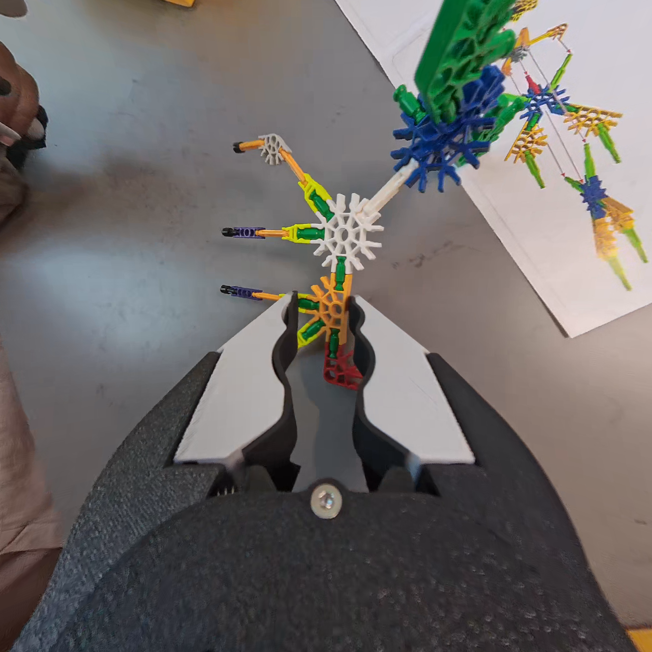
The spot at pixel (223, 399) vs the spot at pixel (32, 380), which is nearer the lens?
Options: the spot at pixel (32, 380) | the spot at pixel (223, 399)
=> the spot at pixel (223, 399)
The spot at pixel (51, 64) vs the spot at pixel (484, 126): how much deeper into the scene is the first?
Options: 0.18 meters | 0.09 meters
=> 0.18 meters
Work out how far the spot at pixel (4, 26) is from the camera's viewpoint.
Options: 1.33 meters | 0.63 meters | 0.30 meters | 2.80 meters
=> 0.30 meters
Range to the spot at pixel (567, 9)?
Options: 0.14 meters | 0.07 meters
=> 0.14 meters
Depth reading at the spot at pixel (153, 53)?
Options: 0.23 meters | 0.39 meters
=> 0.23 meters
What's the as-the-crow-flies distance from the spot at pixel (223, 399) to the spot at pixel (153, 53)?
Options: 0.31 meters | 0.18 meters
=> 0.31 meters
